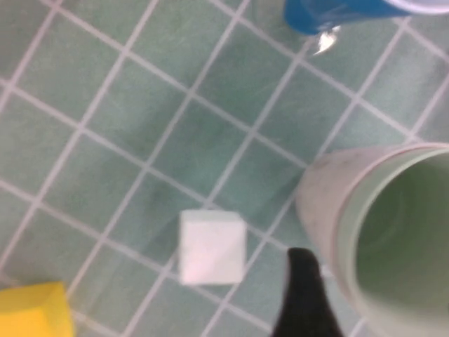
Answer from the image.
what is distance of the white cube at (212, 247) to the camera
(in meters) 0.222 m
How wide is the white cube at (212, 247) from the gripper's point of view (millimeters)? 35 mm
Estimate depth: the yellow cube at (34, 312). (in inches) 8.2 in
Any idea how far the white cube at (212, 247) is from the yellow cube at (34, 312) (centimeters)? 9.1 cm
